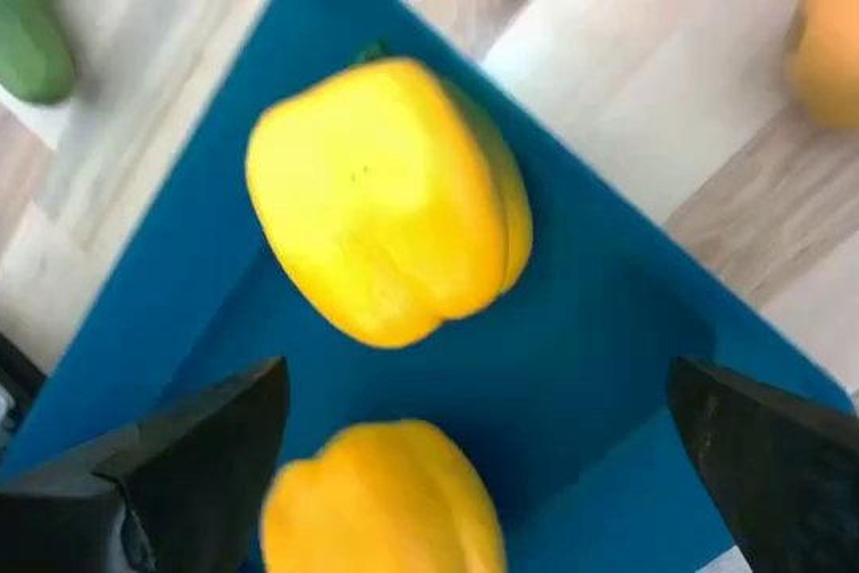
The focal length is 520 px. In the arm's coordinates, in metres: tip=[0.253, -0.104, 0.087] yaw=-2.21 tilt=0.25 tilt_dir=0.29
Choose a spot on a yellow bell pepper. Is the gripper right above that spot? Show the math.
Yellow bell pepper: at (379, 494)
Spot straight below the gripper: (507, 291)
Error right in the image ≈ -0.038 m
Error up in the image ≈ -0.059 m
Image right, in the arm's axes = (cos(yaw), sin(yaw)) = (cos(-2.21), sin(-2.21)) = (-0.597, -0.803)
Image up, in the arm's axes = (-sin(yaw), cos(yaw)) = (0.803, -0.597)
Move = error right × image right + error up × image up = -0.038 × (-0.597, -0.803) + (-0.059) × (0.803, -0.597) = (-0.025, 0.066) m
Goal = tip + move = (0.253, -0.104) + (-0.025, 0.066) = (0.228, -0.038) m
Distance to move = √((-0.025)² + 0.066²) = 0.071 m
Lined up (within 0.02 m)? 0.071 ≥ 0.02, so no
